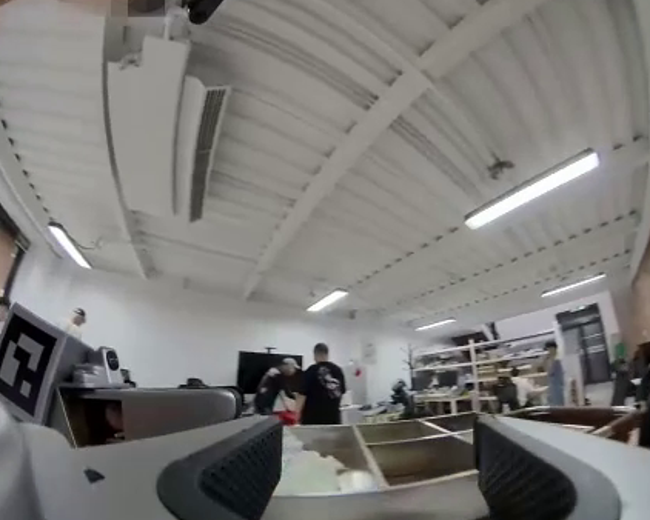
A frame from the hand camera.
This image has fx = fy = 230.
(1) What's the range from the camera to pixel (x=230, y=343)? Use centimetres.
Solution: 424.0 centimetres
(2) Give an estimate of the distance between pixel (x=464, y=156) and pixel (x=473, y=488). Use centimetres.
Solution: 224.0 centimetres
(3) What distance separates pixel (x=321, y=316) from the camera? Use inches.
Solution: 206.1 inches
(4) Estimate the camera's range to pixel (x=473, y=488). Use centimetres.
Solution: 16.2 centimetres
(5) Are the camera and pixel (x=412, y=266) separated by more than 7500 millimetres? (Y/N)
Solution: N
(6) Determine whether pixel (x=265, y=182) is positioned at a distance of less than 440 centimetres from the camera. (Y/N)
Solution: Y
